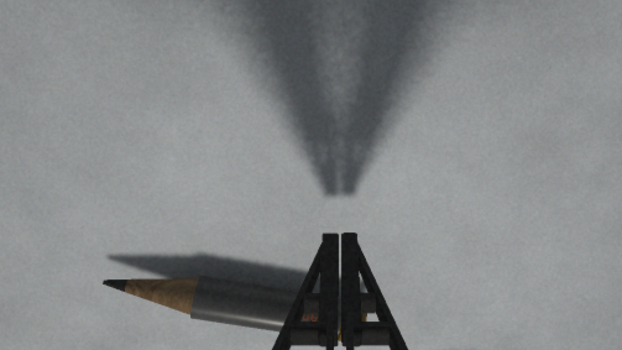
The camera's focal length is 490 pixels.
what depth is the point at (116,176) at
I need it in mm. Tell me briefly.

177 mm or so.

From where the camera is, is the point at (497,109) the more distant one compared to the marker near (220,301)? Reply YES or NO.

NO

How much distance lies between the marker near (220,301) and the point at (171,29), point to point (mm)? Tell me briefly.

About 98 mm apart.

